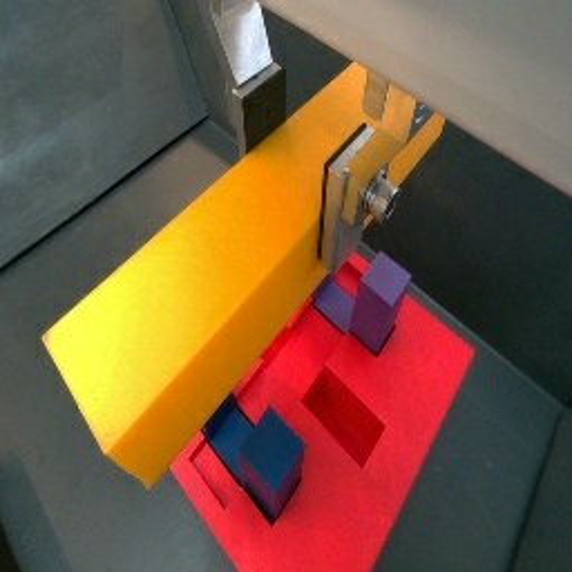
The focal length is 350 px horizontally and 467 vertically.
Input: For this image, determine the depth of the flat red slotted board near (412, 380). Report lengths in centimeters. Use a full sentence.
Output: In camera coordinates, the flat red slotted board near (412, 380) has a depth of 29.6cm.
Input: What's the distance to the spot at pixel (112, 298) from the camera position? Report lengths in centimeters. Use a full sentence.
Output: Along the camera's viewing axis, the spot at pixel (112, 298) is 10.5cm out.
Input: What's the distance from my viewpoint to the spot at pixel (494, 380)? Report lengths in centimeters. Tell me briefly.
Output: The spot at pixel (494, 380) is at a depth of 35.6cm.
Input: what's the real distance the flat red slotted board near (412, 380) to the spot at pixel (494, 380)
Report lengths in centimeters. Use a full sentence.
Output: The distance of the flat red slotted board near (412, 380) from the spot at pixel (494, 380) is about 12.5cm.
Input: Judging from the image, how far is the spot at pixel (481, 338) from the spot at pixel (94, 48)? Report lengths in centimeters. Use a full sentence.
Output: The spot at pixel (481, 338) and the spot at pixel (94, 48) are 56.0cm apart.
